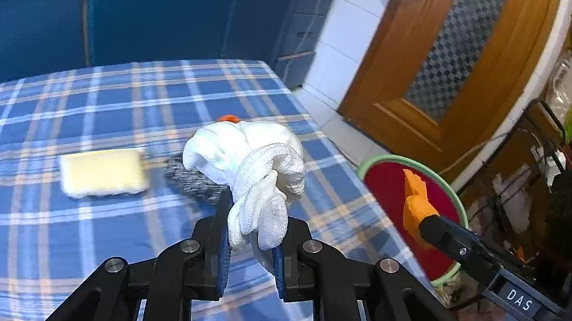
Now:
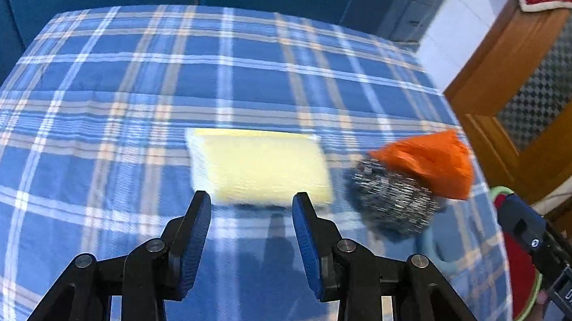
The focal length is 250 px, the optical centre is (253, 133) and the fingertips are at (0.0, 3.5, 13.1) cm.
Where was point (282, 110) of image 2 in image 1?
[124, 135]
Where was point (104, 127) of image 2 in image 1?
[18, 165]
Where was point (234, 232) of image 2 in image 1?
[90, 215]
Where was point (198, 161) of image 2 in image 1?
[65, 173]
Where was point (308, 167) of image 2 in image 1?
[128, 167]
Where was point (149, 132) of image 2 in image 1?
[43, 164]
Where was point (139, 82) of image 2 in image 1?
[37, 133]
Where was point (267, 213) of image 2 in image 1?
[110, 201]
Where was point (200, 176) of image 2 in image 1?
[66, 181]
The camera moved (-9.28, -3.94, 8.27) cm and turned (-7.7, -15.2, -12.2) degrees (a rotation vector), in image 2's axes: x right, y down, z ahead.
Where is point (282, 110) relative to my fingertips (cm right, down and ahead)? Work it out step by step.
Same point in image 1: (124, 135)
Lens distortion: too large to triangulate
Depth by eye ≈ 20.3 cm
Right of the camera = (x - centre x) × depth / focal length = (282 - 253) × 20.3 / 250 = 2.4 cm
Down from the camera = (y - centre y) × depth / focal length = (110 - 133) × 20.3 / 250 = -1.9 cm
Offset = (right, down, depth) - fingertips = (2.4, -1.9, 20.3) - (0.0, 3.5, 13.1) = (2.4, -5.4, 7.2) cm
Between the fingers? no
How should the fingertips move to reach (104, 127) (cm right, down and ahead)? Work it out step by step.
Same point in image 1: (18, 165)
Lens distortion: too large to triangulate
Depth by eye ≈ 16.3 cm
Right of the camera ≈ -11.1 cm
Down from the camera ≈ -0.4 cm
Offset = (right, down, depth) - fingertips = (-11.1, -0.4, 16.3) - (0.0, 3.5, 13.1) = (-11.1, -3.9, 3.2) cm
Between the fingers? no
